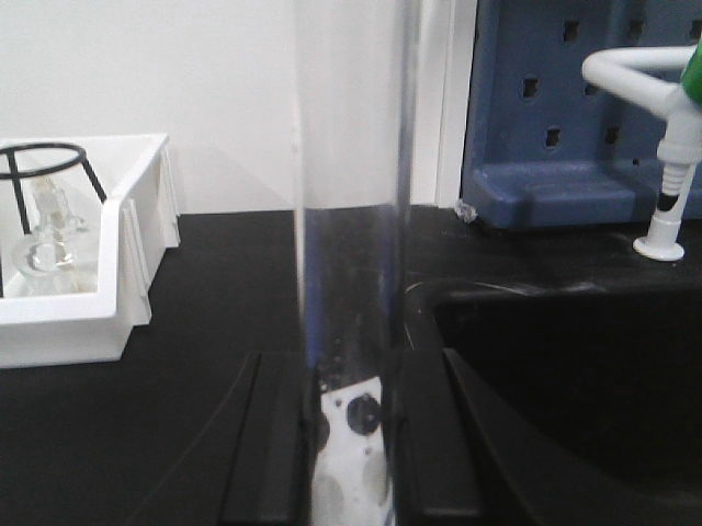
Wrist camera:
[request] what depth is the test tube at (351, 166) at
[reply] 88 mm
[request] Distance from camera to the point at (590, 393): does it exceed 1000 mm?
[reply] No
[request] is the point at (682, 18) closer than 350 mm to the camera
[reply] No
[request] distance from camera to the point at (658, 301)?
[reply] 487 mm
